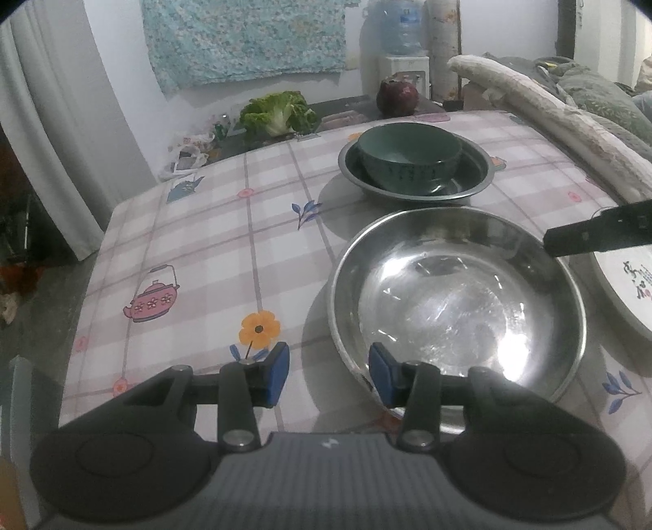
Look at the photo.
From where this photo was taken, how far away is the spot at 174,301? Maybe 279 millimeters.
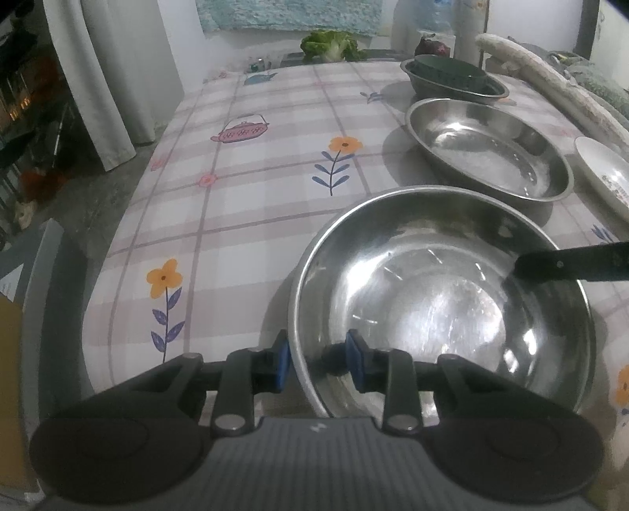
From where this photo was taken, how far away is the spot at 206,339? Maybe 179 millimeters.
